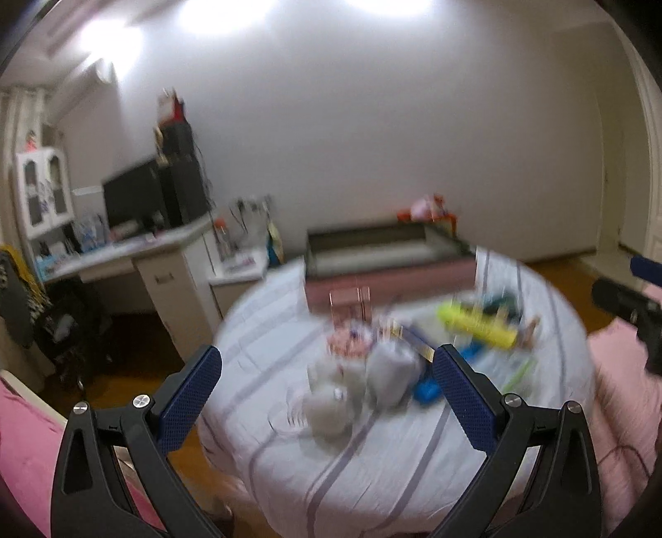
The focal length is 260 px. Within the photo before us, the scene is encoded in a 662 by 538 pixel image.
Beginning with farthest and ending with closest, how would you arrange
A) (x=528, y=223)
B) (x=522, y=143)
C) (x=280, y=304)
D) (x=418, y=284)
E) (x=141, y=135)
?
(x=528, y=223), (x=522, y=143), (x=141, y=135), (x=280, y=304), (x=418, y=284)

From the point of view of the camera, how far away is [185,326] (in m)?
1.148

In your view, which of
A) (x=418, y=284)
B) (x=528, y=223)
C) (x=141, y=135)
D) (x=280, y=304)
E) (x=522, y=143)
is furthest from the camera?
(x=528, y=223)

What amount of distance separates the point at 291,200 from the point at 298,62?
2.855 ft

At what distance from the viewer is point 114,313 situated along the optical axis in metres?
1.767

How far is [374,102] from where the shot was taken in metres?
1.229

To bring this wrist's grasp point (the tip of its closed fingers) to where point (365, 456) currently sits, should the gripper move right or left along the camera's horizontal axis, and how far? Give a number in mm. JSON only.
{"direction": "right", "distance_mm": 32}

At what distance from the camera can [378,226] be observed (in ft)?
1.849

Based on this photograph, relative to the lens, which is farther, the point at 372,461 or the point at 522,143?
the point at 522,143

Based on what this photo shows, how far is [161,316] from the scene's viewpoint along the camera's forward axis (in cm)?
111.2

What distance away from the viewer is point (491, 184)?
4.745 feet

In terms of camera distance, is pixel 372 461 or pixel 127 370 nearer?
pixel 372 461

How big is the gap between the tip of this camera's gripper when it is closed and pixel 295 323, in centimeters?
22.6

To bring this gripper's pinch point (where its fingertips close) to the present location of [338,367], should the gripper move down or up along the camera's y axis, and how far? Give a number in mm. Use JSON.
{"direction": "down", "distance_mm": 46}

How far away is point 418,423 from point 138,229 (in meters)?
1.807

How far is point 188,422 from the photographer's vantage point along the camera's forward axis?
2.84 inches

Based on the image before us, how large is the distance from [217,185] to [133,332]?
136.2 cm

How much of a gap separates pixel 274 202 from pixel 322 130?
1.670 ft

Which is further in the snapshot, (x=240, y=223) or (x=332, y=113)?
(x=240, y=223)

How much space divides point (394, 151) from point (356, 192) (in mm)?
349

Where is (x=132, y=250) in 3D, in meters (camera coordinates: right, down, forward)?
(-0.936, -0.107, 0.982)

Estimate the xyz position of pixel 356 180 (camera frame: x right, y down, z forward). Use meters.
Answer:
(0.185, -0.538, 1.422)

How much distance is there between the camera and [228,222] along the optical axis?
146.2 centimetres

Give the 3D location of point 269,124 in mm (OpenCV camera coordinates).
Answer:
(-317, -844, 1256)

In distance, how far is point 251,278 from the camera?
3.987 ft

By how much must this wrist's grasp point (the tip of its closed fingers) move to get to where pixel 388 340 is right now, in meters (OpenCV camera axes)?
(0.059, 0.028, 0.094)

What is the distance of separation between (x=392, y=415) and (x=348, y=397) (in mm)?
50
